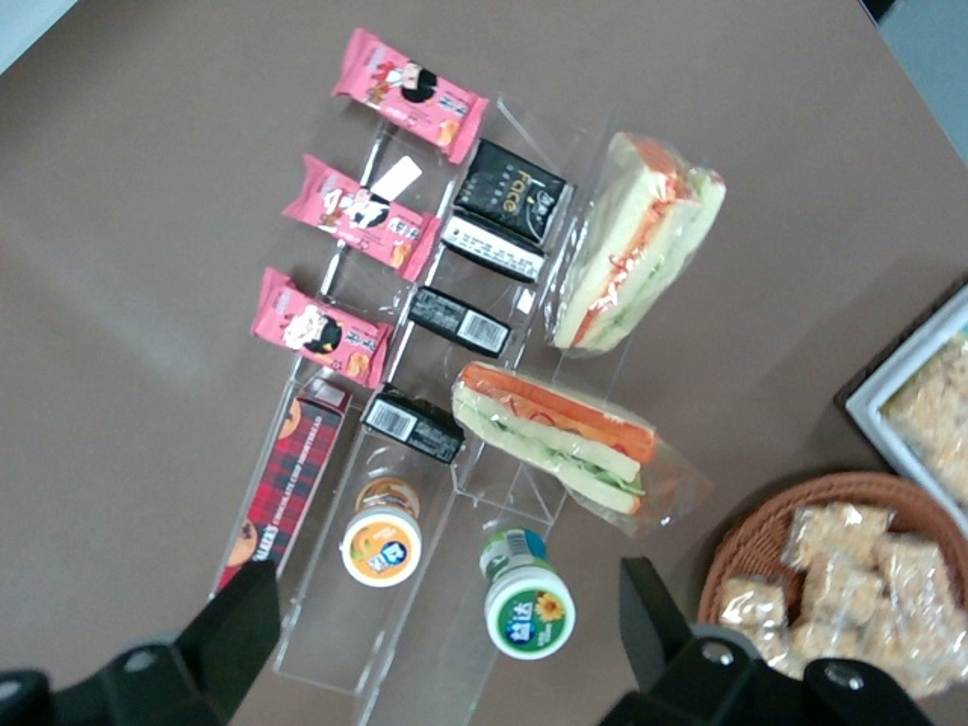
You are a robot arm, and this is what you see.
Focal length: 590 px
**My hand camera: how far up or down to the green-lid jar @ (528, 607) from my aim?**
12.1 centimetres down

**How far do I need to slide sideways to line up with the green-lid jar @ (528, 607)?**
3.2 centimetres to the right

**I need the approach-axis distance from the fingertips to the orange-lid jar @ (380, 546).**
23.8 centimetres

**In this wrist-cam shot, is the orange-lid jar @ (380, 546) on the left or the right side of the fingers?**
Left

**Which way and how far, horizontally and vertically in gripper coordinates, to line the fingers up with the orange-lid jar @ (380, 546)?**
6.8 centimetres to the left, 10.5 centimetres down

